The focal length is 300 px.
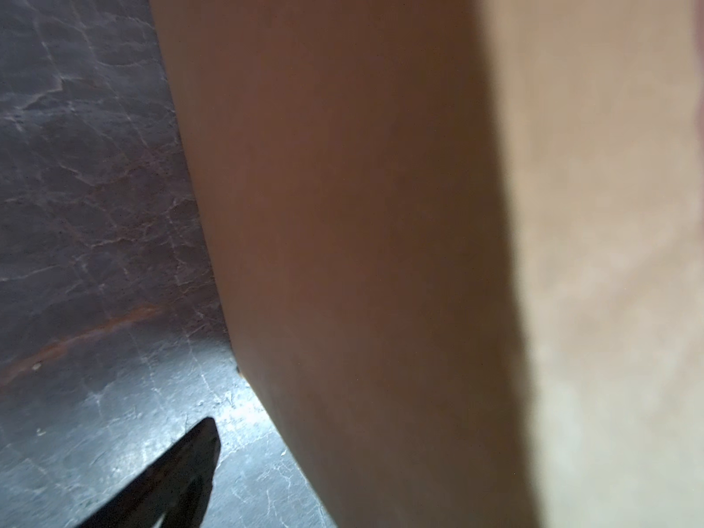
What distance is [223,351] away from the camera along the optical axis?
0.528ft

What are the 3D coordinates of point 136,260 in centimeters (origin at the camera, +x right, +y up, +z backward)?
(-9.9, 0.2, -14.3)

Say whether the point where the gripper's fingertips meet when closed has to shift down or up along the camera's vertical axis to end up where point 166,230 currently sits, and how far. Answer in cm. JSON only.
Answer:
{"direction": "up", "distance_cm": 6.6}

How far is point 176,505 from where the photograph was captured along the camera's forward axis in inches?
3.32

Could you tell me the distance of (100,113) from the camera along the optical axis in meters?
0.136

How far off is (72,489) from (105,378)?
0.043m

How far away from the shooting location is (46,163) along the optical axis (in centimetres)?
12.8

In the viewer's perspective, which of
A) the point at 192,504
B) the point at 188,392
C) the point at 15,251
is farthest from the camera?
the point at 188,392

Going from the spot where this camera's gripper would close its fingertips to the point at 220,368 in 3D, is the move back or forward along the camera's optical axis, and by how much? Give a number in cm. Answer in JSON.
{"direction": "forward", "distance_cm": 6.6}

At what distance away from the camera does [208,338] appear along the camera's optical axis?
15.8 centimetres

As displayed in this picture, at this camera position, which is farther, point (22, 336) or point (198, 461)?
point (22, 336)

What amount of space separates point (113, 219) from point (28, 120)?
0.144 feet

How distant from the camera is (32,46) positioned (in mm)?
126

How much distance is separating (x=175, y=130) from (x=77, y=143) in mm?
38

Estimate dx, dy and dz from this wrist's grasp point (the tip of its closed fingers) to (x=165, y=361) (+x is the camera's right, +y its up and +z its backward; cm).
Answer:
(-9.3, 0.6, -5.4)

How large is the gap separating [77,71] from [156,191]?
0.173 feet

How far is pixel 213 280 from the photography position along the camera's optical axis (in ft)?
0.521

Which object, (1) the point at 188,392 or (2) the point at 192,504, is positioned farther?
(1) the point at 188,392

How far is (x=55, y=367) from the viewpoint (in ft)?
0.424

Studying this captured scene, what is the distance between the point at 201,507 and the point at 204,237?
10.9 centimetres

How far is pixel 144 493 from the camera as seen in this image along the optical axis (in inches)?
2.70

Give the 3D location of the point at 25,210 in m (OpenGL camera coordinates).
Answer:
(-0.130, 0.020, -0.125)

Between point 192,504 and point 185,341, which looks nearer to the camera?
point 192,504

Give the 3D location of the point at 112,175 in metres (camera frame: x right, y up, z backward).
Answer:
(-0.106, 0.037, -0.138)

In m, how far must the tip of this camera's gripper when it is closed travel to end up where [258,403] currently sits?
0.097

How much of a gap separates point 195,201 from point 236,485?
0.467 feet

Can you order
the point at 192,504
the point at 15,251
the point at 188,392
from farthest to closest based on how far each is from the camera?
the point at 188,392
the point at 15,251
the point at 192,504
